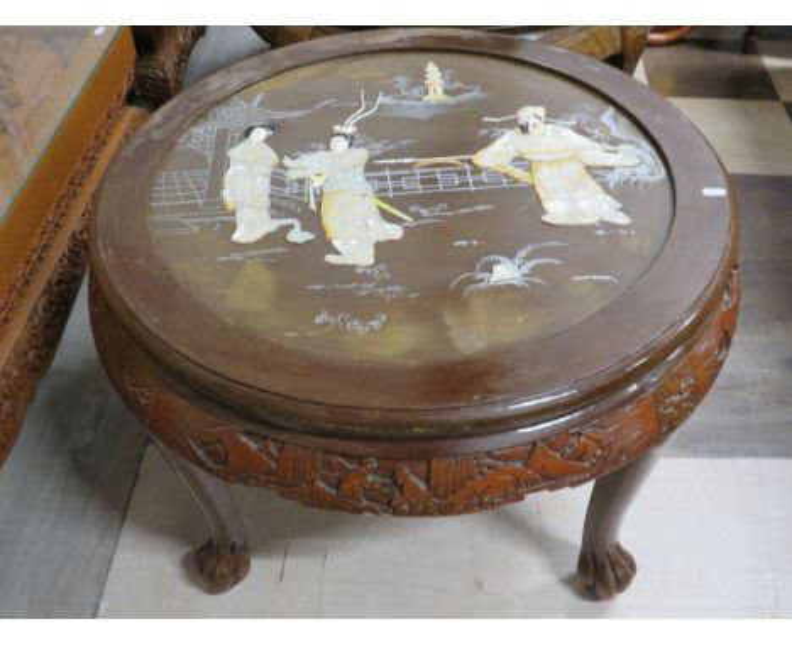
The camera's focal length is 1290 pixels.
How wide is the cabriole leg located at <220, 525> from the gripper's point of view? Reply in plain English.
Answer:
Width-wise, the cabriole leg located at <220, 525> comes in at 0.08 m.
Looking at the ball and claw foot located at <606, 570>, how wide is it? Reply in plain English.
Answer:
The span of the ball and claw foot located at <606, 570> from edge to edge is 0.08 m.
Would the carved wooden table located at <437, 300> make it through a 0.39 m-wide passage?
Answer:
Nope.
nearer the camera? the carved wooden table located at <437, 300> or the ball and claw foot located at <606, 570>
Reply in plain English.
Answer:
Comparing the carved wooden table located at <437, 300> with the ball and claw foot located at <606, 570>, the nearer to the camera is the carved wooden table.
Tell me the distance from the viewpoint to the cabriole leg located at <220, 525>. Reply in plain English.
Answer:
The distance between the lens and the cabriole leg located at <220, 525> is 1.63 m.
How far from the camera would you say the table leg located at <606, 526> is? Reply in plain English.
Answer:
Looking through the camera, the table leg located at <606, 526> is about 1.61 m away.
